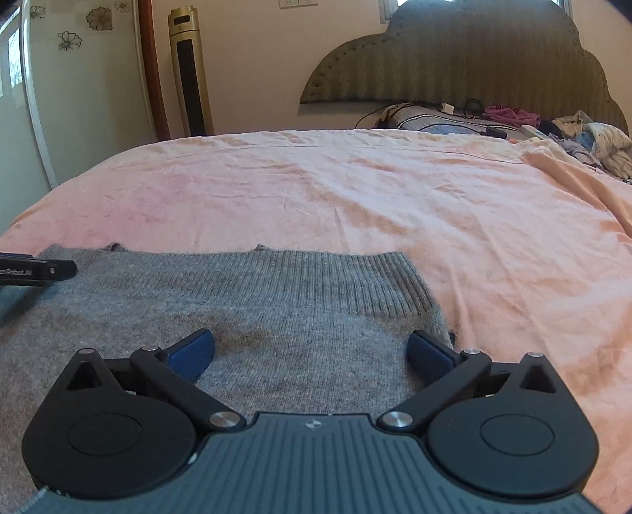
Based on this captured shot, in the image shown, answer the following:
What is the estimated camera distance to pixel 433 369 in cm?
9.8

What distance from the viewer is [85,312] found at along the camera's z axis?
0.153 m

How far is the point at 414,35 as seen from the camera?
3.012 feet

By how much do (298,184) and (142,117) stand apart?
1343mm

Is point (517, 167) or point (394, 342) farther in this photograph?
point (517, 167)

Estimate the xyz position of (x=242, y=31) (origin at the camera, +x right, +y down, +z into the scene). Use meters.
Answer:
(-0.311, -1.039, 0.983)

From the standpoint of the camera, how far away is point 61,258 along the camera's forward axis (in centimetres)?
23.0

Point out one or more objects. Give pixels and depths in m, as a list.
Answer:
- headboard (474,59): 0.925 m

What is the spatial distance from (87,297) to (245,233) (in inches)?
5.69

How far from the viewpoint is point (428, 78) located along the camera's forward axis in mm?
1028

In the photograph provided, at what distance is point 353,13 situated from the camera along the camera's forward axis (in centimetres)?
91.8

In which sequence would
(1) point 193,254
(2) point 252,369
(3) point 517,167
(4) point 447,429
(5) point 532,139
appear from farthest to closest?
(5) point 532,139
(3) point 517,167
(1) point 193,254
(2) point 252,369
(4) point 447,429

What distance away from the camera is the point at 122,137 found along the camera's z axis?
1.040 meters

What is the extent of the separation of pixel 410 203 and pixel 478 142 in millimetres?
336

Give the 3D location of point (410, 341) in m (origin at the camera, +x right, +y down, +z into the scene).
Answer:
(0.043, 0.034, 0.122)

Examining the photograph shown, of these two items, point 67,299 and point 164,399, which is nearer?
point 164,399

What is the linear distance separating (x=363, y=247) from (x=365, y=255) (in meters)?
0.022

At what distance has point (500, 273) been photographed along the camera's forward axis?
177mm
